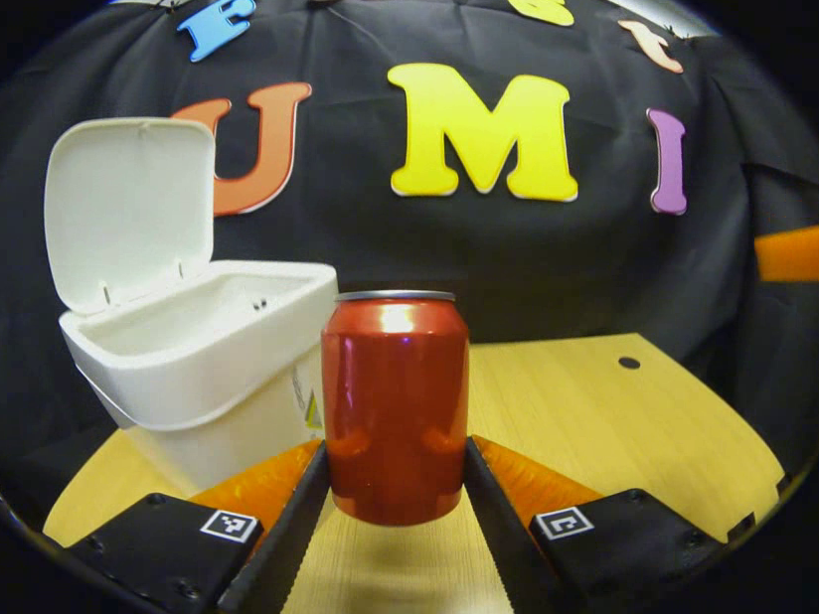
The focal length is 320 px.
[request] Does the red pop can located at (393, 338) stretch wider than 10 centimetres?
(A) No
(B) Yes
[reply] (A) No
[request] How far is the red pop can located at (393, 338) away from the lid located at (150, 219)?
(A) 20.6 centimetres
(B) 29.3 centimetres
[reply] (B) 29.3 centimetres
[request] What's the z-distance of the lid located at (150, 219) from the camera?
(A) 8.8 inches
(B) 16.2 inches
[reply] (A) 8.8 inches
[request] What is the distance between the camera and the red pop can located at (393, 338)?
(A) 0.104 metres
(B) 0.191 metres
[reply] (A) 0.104 metres
